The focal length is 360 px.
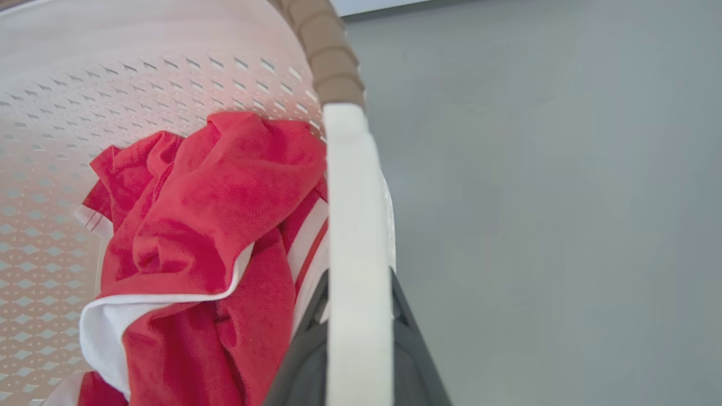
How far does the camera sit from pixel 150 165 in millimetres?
196

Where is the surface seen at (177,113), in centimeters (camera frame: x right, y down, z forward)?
(-9.4, -4.5, 17.9)

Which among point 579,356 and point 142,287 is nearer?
point 142,287

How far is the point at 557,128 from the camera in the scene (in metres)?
0.204

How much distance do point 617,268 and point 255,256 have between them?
0.183 meters

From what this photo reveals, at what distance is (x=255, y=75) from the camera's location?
144 millimetres

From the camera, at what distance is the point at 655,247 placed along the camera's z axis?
7.18 inches

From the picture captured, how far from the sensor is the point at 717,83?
0.185 m

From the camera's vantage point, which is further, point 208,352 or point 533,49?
point 533,49

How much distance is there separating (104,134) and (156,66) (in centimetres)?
7.9

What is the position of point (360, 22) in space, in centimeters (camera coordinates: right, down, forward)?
(0.0, -12.4, 24.9)

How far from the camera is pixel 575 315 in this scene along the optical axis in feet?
0.623

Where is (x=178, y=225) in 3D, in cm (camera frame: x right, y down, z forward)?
(-7.3, 0.9, 14.1)

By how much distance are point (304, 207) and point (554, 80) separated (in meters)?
0.162

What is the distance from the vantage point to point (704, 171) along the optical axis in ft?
0.593

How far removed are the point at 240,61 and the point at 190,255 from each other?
0.079m

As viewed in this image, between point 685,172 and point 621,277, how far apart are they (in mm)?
64

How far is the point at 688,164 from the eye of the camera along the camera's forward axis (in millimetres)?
183

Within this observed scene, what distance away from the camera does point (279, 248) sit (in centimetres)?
15.5

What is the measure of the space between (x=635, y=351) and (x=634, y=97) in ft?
0.440

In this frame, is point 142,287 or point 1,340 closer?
point 142,287
